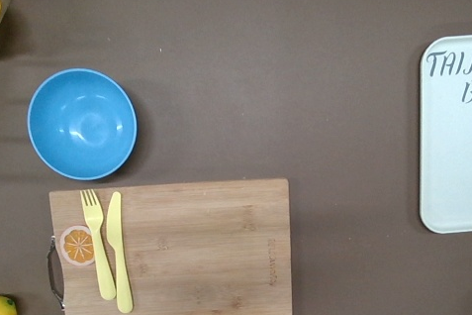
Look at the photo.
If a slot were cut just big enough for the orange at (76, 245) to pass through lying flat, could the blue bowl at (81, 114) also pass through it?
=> no
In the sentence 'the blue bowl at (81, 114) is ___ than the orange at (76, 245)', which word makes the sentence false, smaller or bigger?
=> smaller
